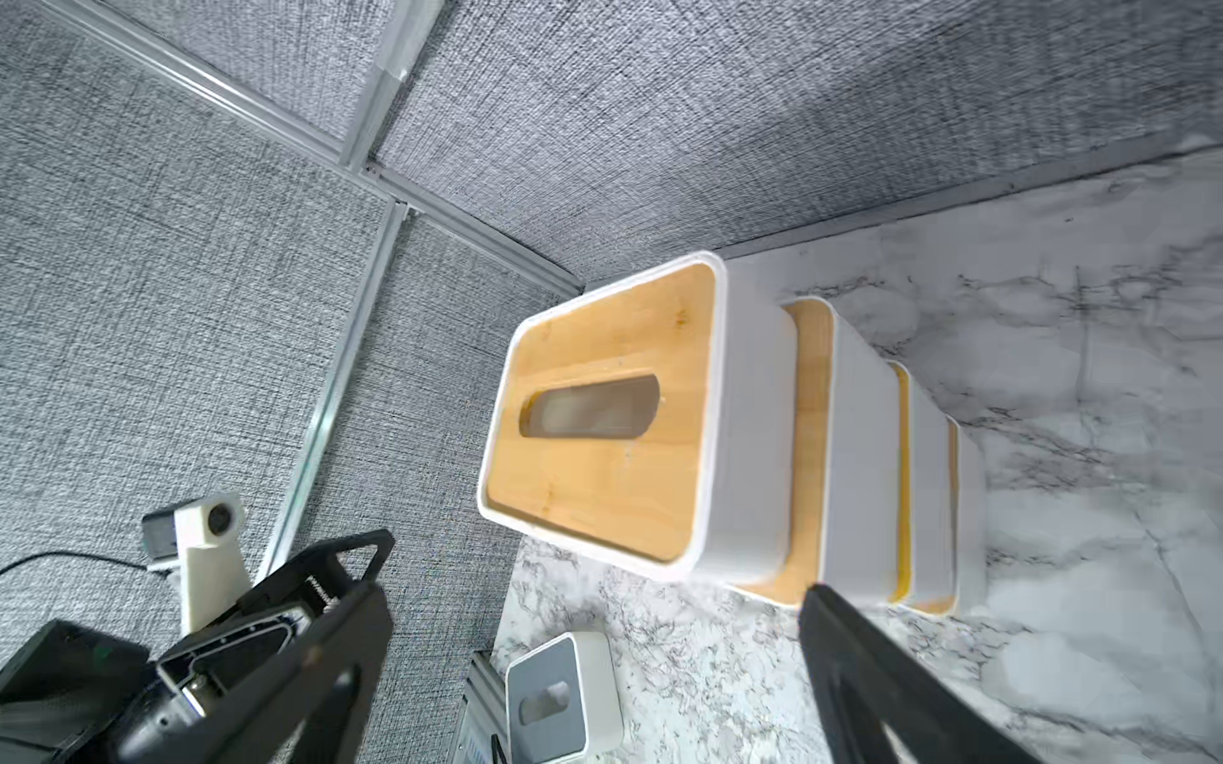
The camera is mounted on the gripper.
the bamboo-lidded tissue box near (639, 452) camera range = 17.8 cm
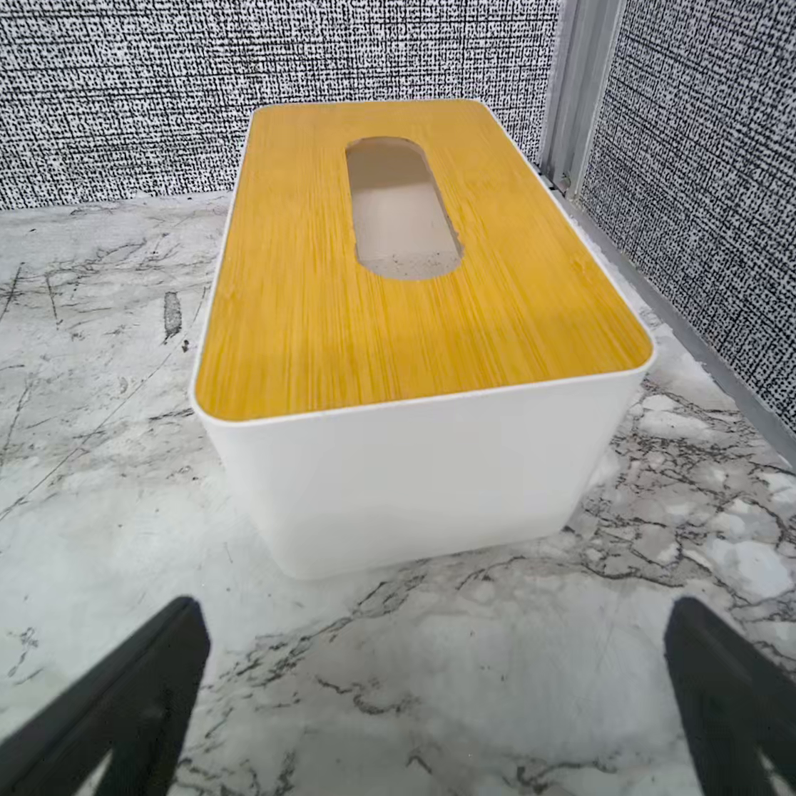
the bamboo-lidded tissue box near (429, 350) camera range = 13.7 cm
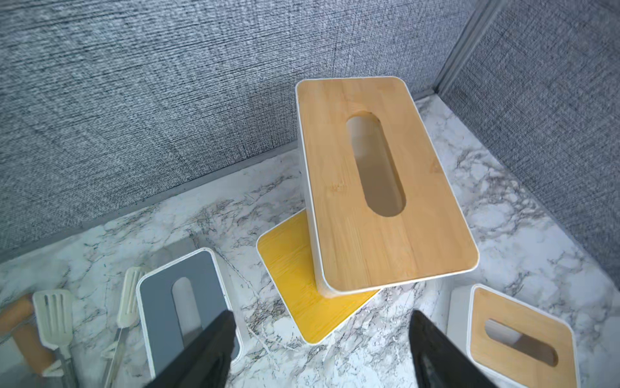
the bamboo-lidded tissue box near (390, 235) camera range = 16.7 cm
